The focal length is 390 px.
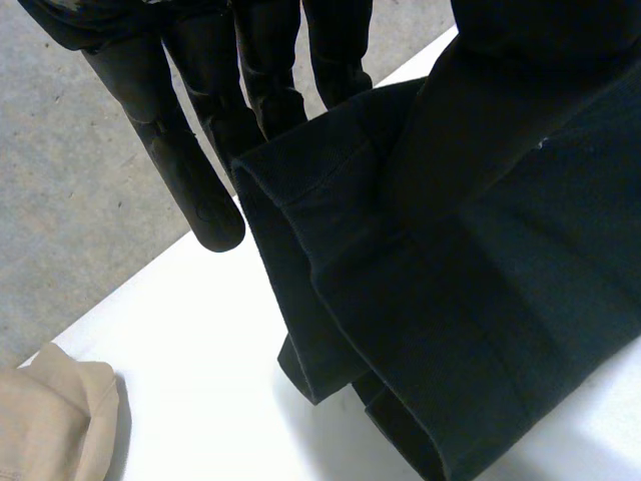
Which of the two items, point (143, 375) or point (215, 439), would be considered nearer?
point (215, 439)

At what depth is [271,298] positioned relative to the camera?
0.333m

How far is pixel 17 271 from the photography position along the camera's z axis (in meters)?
0.565

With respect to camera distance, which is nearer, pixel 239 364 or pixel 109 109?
pixel 239 364

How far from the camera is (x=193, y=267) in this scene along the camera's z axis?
1.636 ft

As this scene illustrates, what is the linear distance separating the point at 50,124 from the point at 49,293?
0.247 metres

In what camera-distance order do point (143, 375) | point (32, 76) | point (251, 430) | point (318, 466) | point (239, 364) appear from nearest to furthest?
point (318, 466) → point (251, 430) → point (239, 364) → point (143, 375) → point (32, 76)

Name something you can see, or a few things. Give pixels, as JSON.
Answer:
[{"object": "folded hem", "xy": [331, 230]}]

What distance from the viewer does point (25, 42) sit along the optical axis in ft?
1.688

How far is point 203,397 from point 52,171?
1.525 feet

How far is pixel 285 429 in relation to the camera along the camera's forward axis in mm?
216

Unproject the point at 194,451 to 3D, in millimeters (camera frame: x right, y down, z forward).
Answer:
(-78, 127, 239)

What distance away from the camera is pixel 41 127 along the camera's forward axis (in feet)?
1.776

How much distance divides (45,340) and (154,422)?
440mm

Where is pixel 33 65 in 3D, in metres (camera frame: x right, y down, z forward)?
(-0.386, -0.239, 0.523)

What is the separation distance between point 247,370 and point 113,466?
0.111 m

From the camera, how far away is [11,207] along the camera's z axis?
1.791 feet

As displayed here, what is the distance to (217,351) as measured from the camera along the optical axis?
1.028ft
